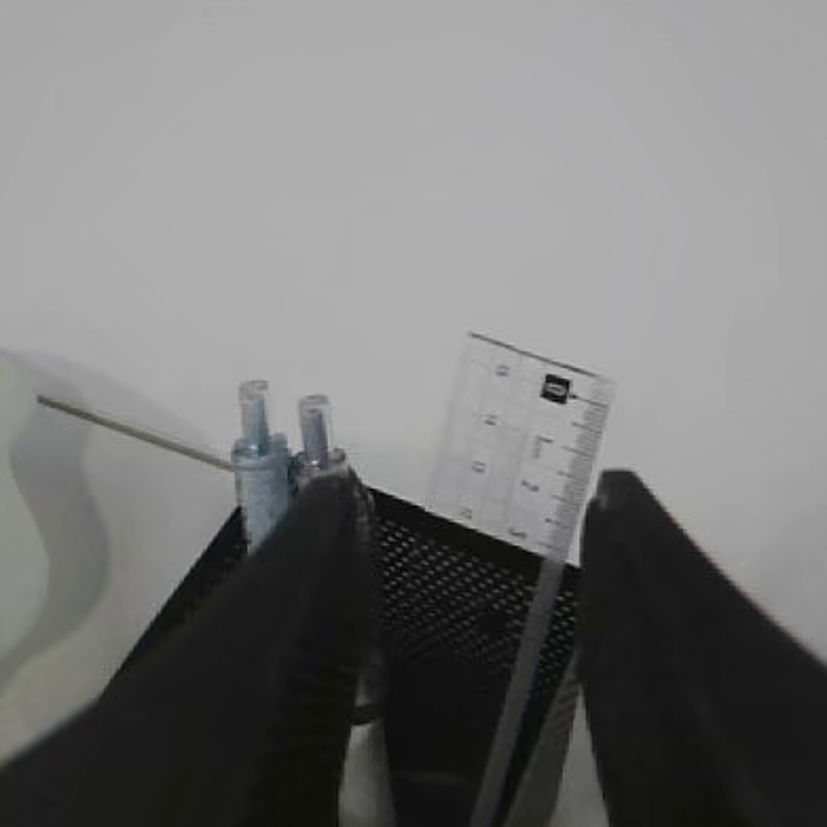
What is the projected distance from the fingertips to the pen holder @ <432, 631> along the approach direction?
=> About 6.0 cm.
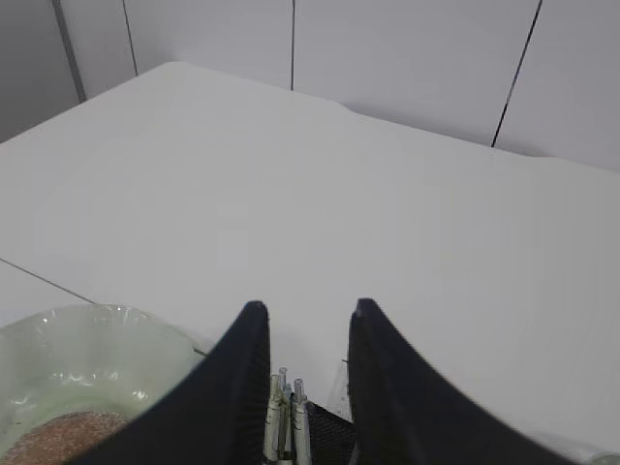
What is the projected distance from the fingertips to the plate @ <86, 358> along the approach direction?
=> About 25.5 cm.
